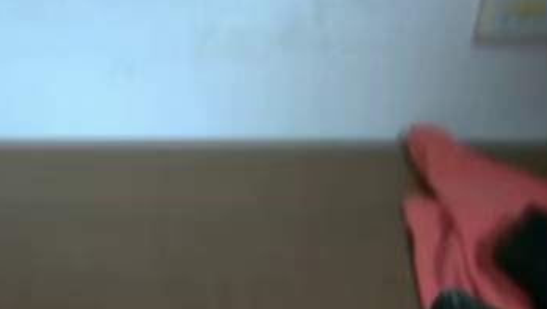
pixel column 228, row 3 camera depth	588 millimetres.
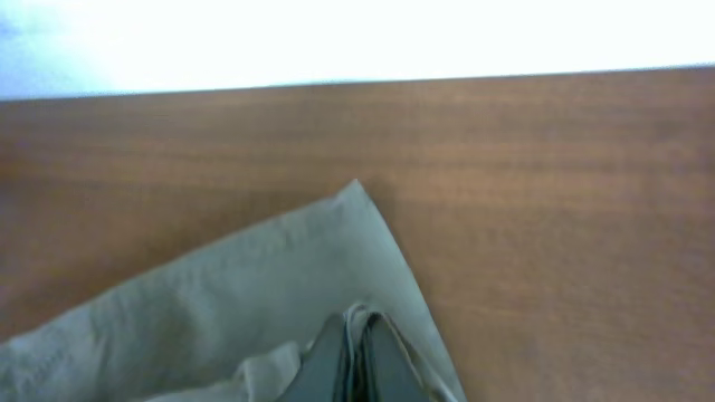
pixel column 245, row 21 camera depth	381 millimetres.
